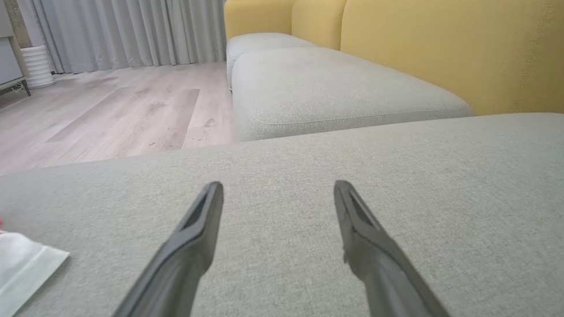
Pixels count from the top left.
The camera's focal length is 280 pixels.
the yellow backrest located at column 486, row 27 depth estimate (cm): 68
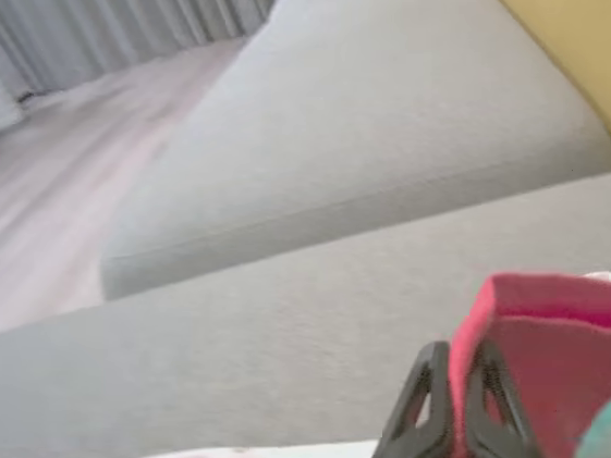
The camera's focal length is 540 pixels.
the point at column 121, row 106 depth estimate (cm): 294
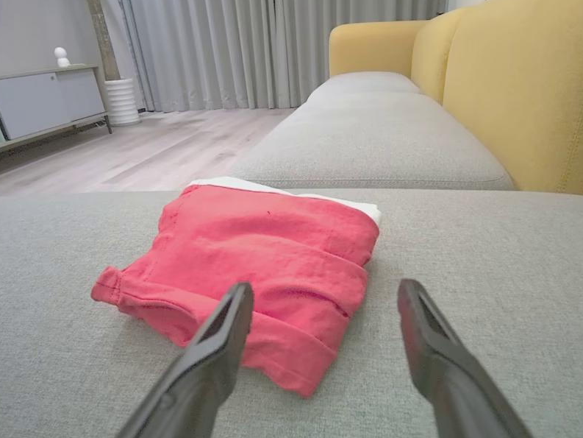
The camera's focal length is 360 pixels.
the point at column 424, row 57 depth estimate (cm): 197
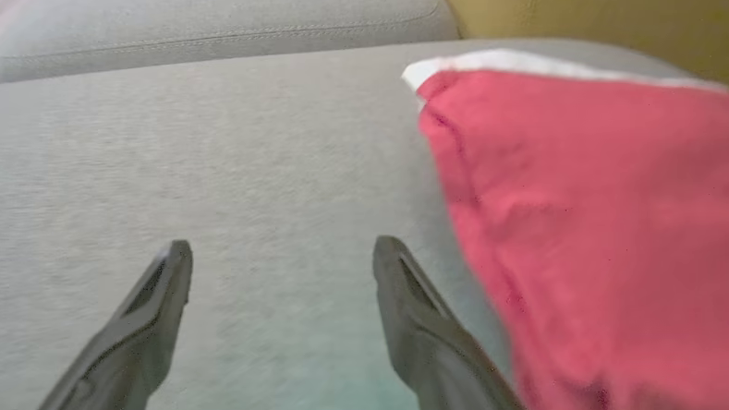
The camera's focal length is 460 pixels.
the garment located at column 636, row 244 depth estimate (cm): 14
